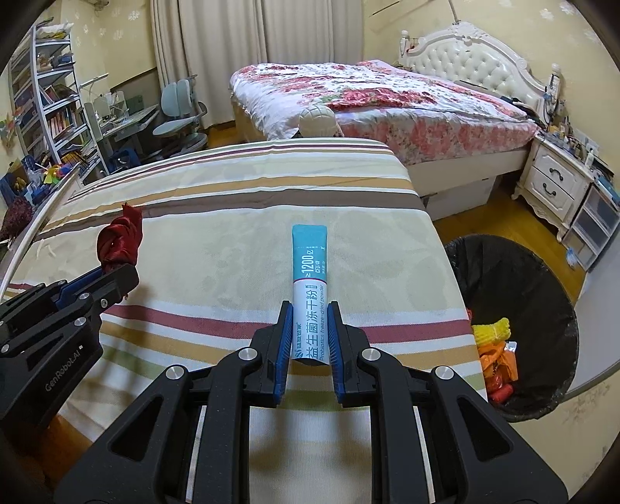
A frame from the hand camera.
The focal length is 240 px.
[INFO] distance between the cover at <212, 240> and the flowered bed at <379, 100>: 64.8cm
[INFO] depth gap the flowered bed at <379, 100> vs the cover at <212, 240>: 38.2cm
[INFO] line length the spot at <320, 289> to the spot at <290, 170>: 20.1cm
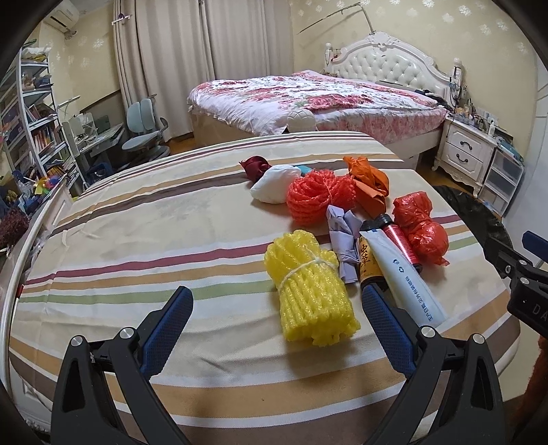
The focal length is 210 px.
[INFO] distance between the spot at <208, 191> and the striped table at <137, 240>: 12.0cm
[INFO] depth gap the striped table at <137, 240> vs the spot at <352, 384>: 11.8cm
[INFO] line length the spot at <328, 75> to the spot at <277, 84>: 131.6cm
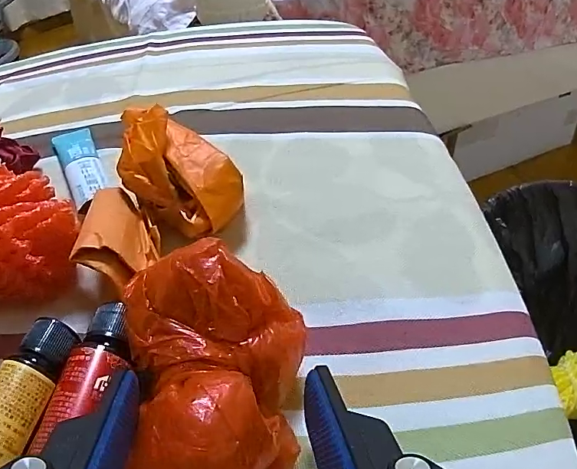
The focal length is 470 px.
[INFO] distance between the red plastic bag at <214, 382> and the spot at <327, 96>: 21.6cm
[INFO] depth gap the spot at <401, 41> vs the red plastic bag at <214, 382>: 64.7cm
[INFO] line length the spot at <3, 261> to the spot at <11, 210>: 2.0cm
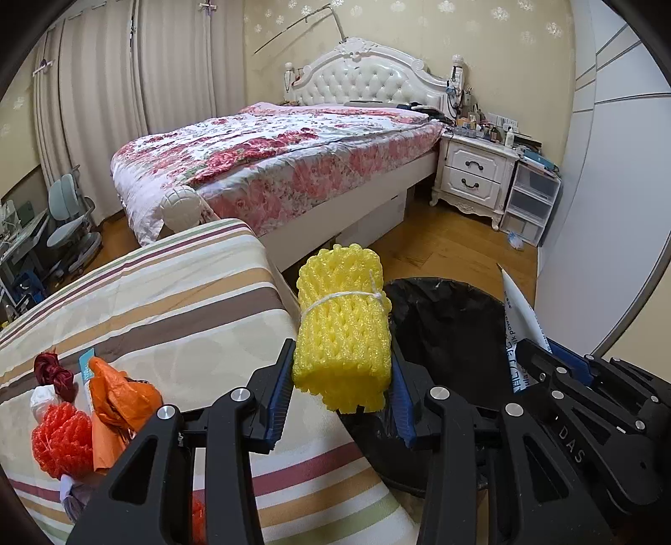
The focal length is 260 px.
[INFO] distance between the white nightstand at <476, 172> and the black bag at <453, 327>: 150.2cm
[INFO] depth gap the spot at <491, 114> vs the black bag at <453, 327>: 104.9cm
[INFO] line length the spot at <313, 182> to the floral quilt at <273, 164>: 17.1cm
